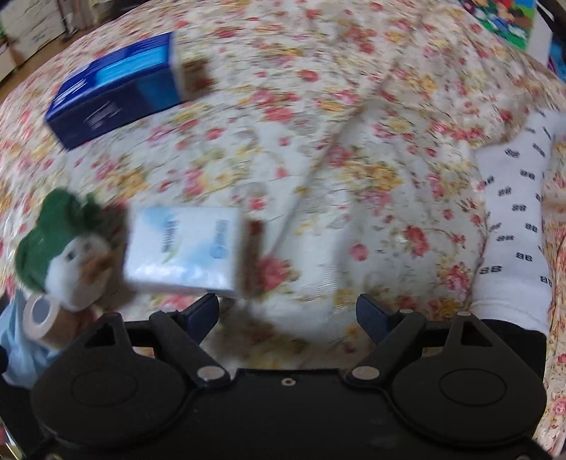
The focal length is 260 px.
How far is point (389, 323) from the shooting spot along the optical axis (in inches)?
3.80

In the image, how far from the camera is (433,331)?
0.260 ft

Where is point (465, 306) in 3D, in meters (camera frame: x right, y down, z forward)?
(0.146, 0.062, 0.178)

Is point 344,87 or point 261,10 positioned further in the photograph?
point 261,10

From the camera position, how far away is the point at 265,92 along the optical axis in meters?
0.240

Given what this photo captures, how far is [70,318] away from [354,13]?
20.72 inches

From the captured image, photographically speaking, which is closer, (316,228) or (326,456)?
(326,456)

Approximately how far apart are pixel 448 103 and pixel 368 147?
0.224 metres

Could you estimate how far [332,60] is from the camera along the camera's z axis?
0.925 ft

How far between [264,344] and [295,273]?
50 mm

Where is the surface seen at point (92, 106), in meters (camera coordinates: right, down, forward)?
(-0.192, -0.123, 0.181)

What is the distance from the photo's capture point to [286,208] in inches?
7.31

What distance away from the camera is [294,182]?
19.5cm

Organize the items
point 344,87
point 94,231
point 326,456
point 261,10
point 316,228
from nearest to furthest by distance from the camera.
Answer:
point 326,456 < point 94,231 < point 316,228 < point 344,87 < point 261,10

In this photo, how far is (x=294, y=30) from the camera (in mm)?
322

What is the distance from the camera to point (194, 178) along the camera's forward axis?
193 millimetres

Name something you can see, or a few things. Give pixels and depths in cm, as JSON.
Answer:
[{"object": "white patterned sock", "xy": [517, 226], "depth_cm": 18.2}, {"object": "white tissue pack", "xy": [188, 248], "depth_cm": 14.1}]

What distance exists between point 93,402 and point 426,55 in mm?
469
